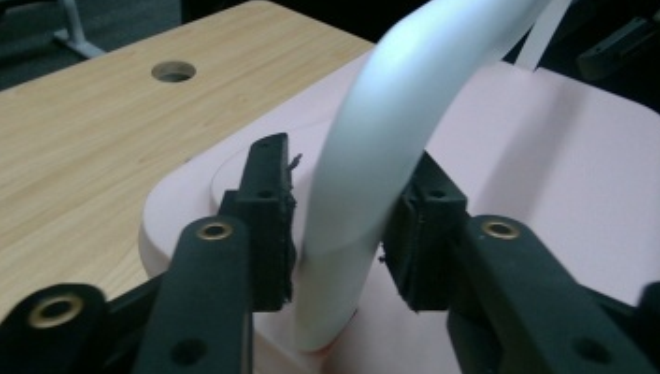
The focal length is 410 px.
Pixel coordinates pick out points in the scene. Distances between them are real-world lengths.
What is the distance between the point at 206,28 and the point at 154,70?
0.404ft

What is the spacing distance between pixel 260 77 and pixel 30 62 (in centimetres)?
154.3

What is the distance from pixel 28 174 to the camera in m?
0.315

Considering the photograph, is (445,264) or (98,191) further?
(98,191)

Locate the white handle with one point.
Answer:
(395,143)

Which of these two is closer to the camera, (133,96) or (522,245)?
(522,245)

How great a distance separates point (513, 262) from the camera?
6.9 centimetres

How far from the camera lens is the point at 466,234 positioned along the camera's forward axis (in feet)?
0.253

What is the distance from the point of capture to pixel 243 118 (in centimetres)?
41.3

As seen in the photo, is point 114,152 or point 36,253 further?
point 114,152

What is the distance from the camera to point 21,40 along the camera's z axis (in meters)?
1.598

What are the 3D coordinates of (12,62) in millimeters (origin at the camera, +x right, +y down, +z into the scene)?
(-1237, -484, 1483)

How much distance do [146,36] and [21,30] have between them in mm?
513

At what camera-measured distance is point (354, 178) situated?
80mm

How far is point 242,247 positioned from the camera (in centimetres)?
7.0

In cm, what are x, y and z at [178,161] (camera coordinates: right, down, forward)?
(-13.5, -2.3, 35.4)

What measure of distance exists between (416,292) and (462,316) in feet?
0.036

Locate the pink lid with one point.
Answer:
(543, 171)

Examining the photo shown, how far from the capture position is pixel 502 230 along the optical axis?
0.259 ft
